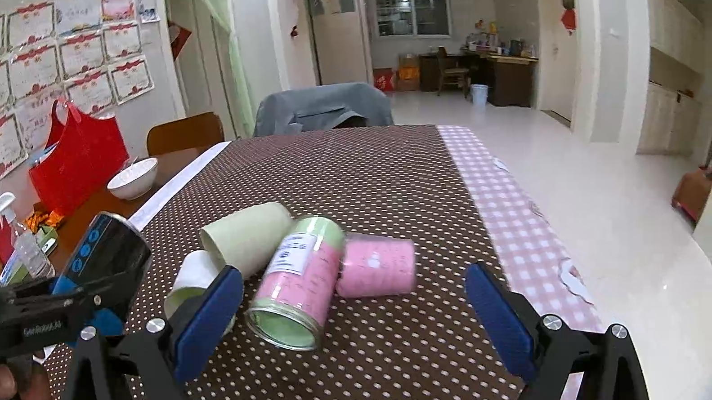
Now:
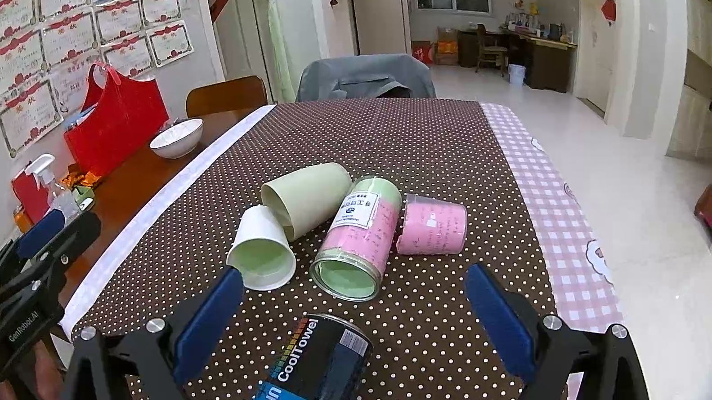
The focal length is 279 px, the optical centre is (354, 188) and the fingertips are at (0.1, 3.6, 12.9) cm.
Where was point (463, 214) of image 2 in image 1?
[411, 250]
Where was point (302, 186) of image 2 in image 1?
[240, 229]
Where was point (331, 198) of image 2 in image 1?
[270, 240]
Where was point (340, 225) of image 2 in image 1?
[273, 272]
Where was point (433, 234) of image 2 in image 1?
[377, 276]
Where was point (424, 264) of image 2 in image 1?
[373, 307]
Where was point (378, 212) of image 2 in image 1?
[314, 255]
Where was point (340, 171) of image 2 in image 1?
[280, 211]
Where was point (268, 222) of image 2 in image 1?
[205, 270]
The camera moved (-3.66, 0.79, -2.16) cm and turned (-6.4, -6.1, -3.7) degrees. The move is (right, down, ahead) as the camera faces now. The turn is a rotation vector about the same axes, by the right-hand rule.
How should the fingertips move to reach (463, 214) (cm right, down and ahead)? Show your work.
In image 1: (411, 250)
Lens distortion: too large to triangulate
Depth ≈ 27.5 cm
Right of the camera ≈ 11.5 cm
Down from the camera ≈ 2.7 cm
Offset = (right, down, depth) − fingertips = (11.5, 2.7, 27.5) − (0.1, 3.6, 12.9) = (11.4, -0.9, 14.6) cm
If I closed now, would that point be between the fingertips? no
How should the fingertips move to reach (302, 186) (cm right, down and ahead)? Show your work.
In image 1: (240, 229)
Lens distortion: too large to triangulate
Depth ≈ 32.4 cm
Right of the camera = (x − centre x) × depth ÷ focal length = (302 − 354) × 32.4 ÷ 279 = -6.0 cm
Down from the camera = (y − centre y) × depth ÷ focal length = (186 − 188) × 32.4 ÷ 279 = -0.2 cm
Offset = (right, down, depth) − fingertips = (-6.0, -0.2, 32.4) − (0.1, 3.6, 12.9) = (-6.1, -3.8, 19.5) cm
If I closed now, would that point be between the fingertips? no
